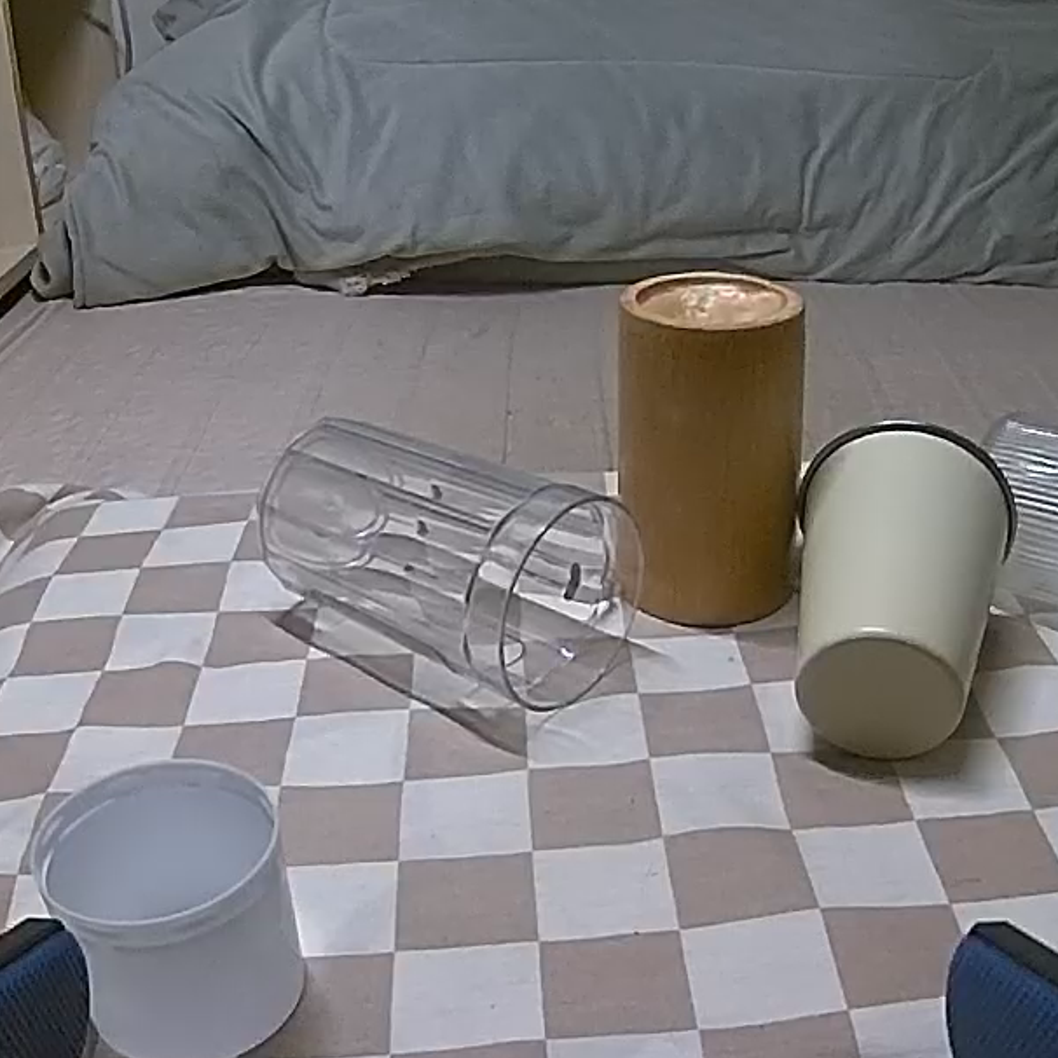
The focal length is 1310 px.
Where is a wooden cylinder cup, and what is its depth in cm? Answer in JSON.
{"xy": [709, 343], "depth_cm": 43.8}
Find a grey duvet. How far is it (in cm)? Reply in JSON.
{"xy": [786, 75], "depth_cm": 108.2}
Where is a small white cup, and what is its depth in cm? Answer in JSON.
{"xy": [156, 863], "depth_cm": 32.7}
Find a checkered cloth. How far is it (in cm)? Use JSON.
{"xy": [622, 950], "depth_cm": 34.9}
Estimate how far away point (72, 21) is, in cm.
131.2
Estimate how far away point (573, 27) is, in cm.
109.8
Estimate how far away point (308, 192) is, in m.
1.053
